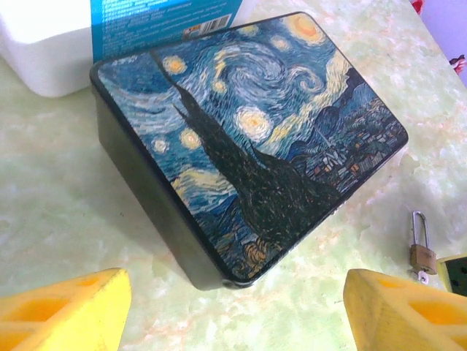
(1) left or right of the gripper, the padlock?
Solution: right
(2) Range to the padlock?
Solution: 330mm
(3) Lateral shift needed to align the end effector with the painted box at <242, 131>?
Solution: right: 3mm
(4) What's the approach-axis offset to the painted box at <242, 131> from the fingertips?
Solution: 133mm
